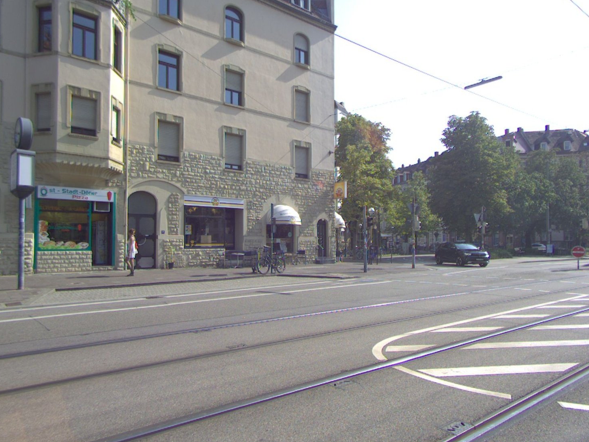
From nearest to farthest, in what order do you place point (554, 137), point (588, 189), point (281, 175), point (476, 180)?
point (281, 175) → point (476, 180) → point (588, 189) → point (554, 137)

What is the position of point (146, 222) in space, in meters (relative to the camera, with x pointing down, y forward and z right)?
(0.08, 18.85, -7.25)

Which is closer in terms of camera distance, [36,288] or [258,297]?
[258,297]

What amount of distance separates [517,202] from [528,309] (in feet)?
121

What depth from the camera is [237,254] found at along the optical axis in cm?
2167

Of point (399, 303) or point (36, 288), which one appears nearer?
point (399, 303)

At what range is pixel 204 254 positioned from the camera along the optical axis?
20397 millimetres

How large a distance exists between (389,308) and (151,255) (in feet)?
44.4

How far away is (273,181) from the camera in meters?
23.6

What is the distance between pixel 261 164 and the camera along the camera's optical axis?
75.8 feet

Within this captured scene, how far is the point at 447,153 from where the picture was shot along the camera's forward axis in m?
39.6

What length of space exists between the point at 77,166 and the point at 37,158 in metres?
1.47

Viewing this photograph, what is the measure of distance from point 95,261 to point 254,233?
8.51 metres

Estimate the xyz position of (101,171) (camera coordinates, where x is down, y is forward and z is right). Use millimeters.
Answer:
(-2082, 16681, -8428)

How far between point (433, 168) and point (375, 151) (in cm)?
625

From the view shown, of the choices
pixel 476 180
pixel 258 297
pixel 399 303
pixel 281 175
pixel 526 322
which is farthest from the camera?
pixel 476 180

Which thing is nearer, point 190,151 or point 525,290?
point 525,290

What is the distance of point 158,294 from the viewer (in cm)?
1229

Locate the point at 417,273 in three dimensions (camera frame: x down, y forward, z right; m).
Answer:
(2.42, 19.22, 5.79)

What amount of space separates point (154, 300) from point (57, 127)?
9.30m

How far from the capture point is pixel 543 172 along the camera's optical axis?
151 ft

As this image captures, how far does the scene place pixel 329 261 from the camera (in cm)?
2578

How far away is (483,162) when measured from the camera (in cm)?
3776
